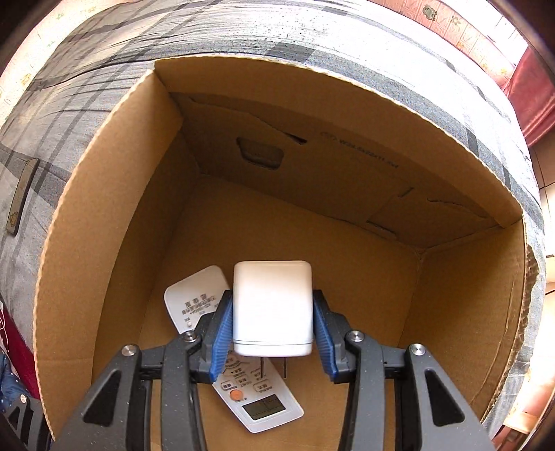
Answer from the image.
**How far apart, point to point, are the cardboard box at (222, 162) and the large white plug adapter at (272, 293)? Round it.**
roughly 4 inches

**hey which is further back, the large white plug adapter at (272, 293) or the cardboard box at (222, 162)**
the cardboard box

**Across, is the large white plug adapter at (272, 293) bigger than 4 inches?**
no

